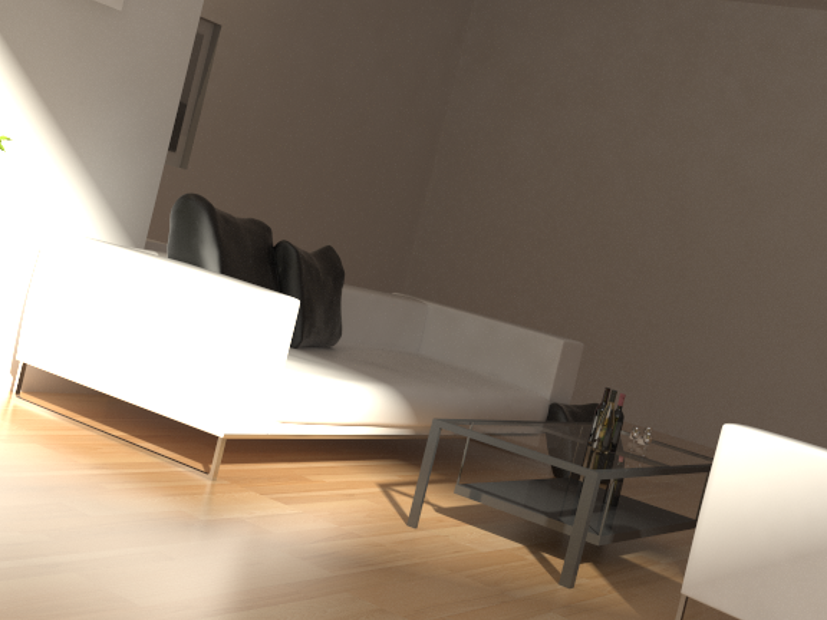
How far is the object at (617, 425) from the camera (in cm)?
522.9
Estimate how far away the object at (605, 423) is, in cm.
513.0
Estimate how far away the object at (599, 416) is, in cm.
532.3
